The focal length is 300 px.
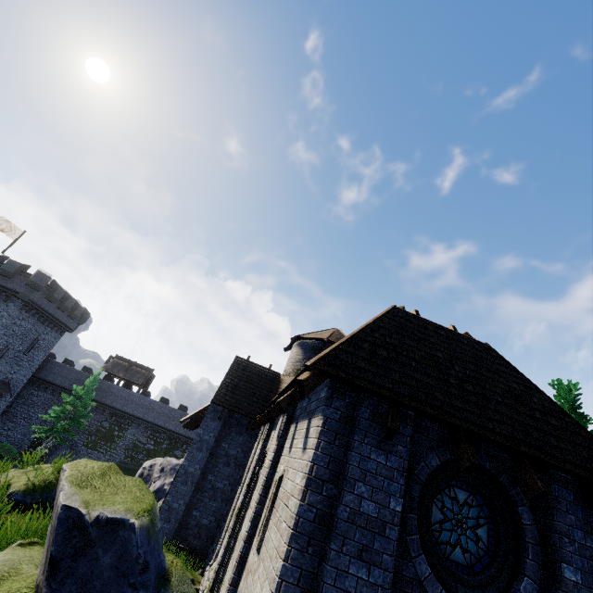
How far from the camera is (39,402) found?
125 ft

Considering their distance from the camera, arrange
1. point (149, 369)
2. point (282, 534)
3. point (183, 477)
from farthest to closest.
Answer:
1. point (149, 369)
2. point (183, 477)
3. point (282, 534)

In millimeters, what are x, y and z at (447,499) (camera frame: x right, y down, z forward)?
(2752, 3695, 5387)

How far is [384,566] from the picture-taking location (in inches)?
168

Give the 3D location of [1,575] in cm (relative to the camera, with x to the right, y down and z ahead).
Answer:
(-490, 464, 493)

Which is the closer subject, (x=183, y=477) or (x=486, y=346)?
(x=486, y=346)

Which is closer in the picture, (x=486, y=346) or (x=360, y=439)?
(x=360, y=439)

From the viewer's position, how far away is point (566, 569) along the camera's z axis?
4.75 metres

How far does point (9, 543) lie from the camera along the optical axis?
6.63 meters

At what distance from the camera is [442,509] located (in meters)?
5.30

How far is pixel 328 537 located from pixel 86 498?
359 centimetres

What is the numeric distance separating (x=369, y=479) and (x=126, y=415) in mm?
43631

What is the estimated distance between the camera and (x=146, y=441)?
38.7 m

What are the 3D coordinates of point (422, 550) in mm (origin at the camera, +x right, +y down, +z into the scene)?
(1988, 4028, 4695)

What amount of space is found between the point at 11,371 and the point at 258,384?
3263 centimetres

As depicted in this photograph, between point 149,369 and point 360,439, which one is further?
point 149,369

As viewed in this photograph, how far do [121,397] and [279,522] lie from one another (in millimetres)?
42847

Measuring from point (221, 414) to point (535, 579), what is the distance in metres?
13.0

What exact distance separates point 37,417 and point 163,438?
616 inches

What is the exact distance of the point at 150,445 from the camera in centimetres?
3859

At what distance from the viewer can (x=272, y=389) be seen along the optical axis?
17609 millimetres

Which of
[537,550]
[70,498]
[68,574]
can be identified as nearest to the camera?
[68,574]

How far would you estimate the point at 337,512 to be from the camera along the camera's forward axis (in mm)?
4473
